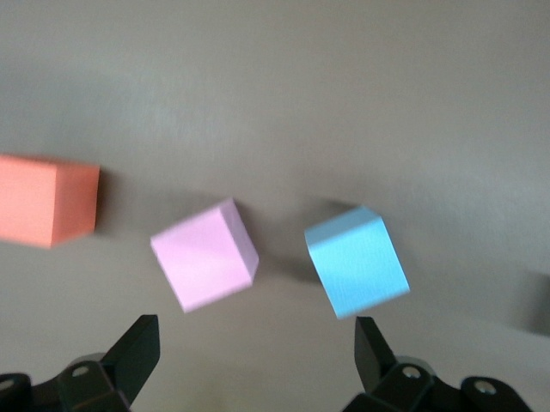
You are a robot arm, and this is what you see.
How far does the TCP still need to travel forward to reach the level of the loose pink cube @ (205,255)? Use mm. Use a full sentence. Measured along the approach axis, the fingertips are short of the loose pink cube @ (205,255) by 92 mm.
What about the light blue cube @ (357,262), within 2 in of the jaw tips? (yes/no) no
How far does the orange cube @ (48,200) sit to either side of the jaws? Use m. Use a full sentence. Laterally, the orange cube @ (48,200) lies away from the gripper tips by 0.164 m to the left.
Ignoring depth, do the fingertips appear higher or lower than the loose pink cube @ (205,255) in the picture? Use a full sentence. The fingertips are lower in the picture.
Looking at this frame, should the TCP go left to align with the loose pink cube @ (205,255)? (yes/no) yes
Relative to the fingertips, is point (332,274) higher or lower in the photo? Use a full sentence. Point (332,274) is higher in the photo.
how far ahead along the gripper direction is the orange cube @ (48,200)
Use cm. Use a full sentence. Depth-wise, along the approach, the orange cube @ (48,200) lies in front of the fingers by 9.3 cm.
